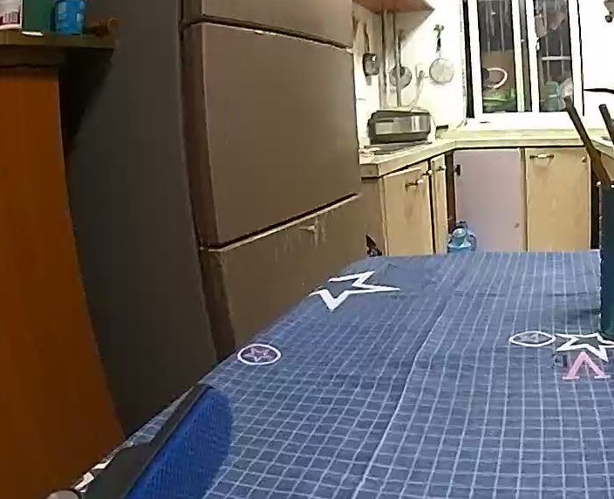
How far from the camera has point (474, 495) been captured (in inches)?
10.42

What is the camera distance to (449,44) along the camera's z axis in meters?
3.252

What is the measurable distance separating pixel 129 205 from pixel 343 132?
0.525 meters

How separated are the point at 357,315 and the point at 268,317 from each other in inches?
14.80

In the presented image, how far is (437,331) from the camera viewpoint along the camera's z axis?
503mm

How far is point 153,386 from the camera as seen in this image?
99.6cm

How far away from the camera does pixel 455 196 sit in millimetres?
3017

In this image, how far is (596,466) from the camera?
0.261 meters

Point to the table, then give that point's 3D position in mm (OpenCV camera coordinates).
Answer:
[414,450], at (64, 128, 320)

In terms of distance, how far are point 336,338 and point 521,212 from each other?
264.6cm

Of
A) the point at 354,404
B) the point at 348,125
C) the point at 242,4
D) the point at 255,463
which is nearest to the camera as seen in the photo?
the point at 255,463

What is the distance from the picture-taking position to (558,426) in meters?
0.311

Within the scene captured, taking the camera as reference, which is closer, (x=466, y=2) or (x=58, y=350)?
(x=58, y=350)

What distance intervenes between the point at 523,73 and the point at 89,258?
3.109 meters

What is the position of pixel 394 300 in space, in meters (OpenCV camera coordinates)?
(0.101, 0.059, 0.616)

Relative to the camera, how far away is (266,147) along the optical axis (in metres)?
0.930

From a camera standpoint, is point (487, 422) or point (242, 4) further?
point (242, 4)

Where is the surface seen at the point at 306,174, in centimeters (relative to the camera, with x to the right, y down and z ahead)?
(-0.3, -14.5, 105.3)
